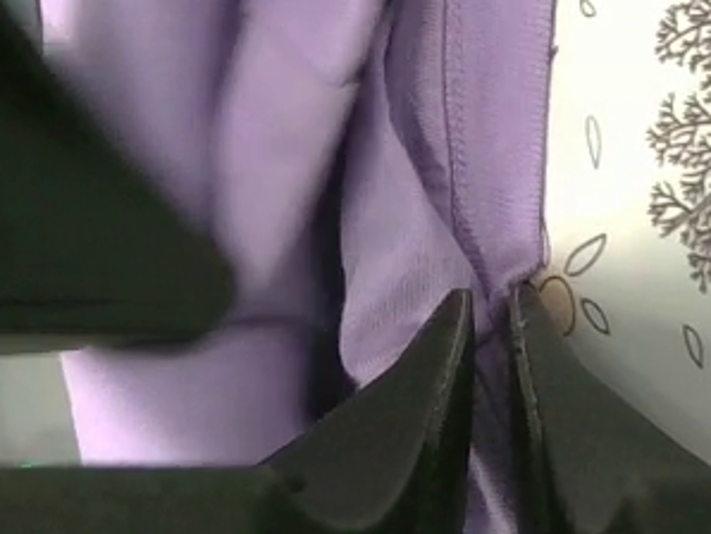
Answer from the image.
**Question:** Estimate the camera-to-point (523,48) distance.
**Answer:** 140 millimetres, roughly.

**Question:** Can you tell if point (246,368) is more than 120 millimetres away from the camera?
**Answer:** Yes.

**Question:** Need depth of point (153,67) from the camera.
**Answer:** Maybe 146 millimetres.

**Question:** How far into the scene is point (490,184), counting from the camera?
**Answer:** Depth: 146 millimetres.

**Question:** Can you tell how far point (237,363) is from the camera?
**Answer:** Close to 154 millimetres.

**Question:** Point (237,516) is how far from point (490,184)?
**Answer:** I'd say 110 millimetres.

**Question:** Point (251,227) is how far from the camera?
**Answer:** It's about 150 millimetres away.

